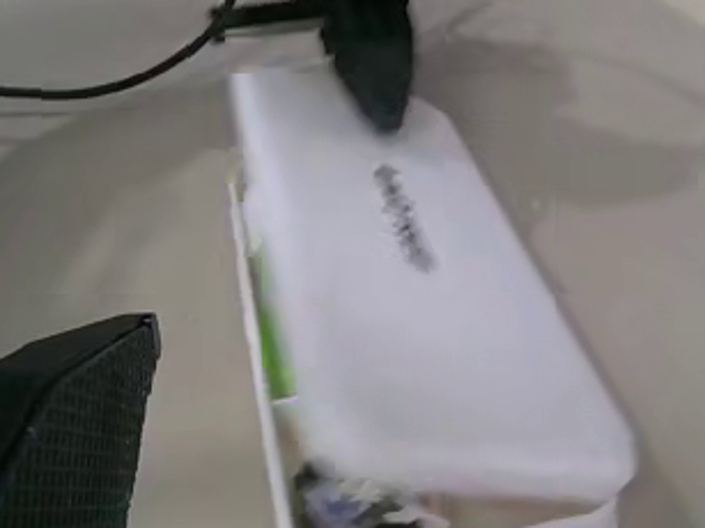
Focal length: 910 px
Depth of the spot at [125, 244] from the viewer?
about 355 mm
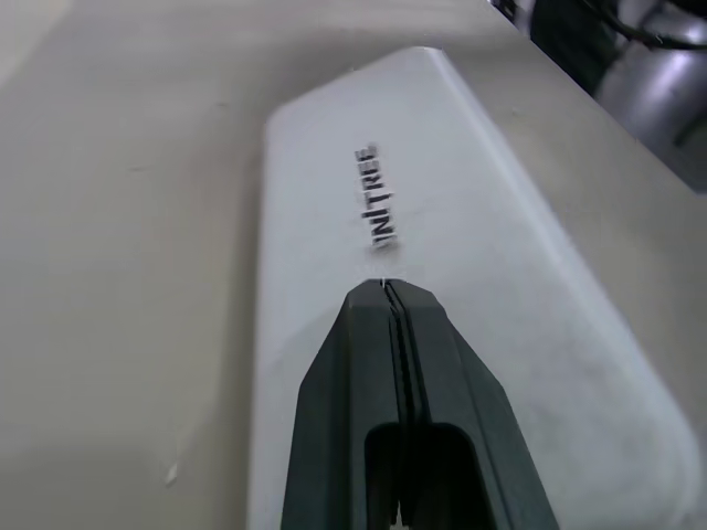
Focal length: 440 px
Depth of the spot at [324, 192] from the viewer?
about 138 mm
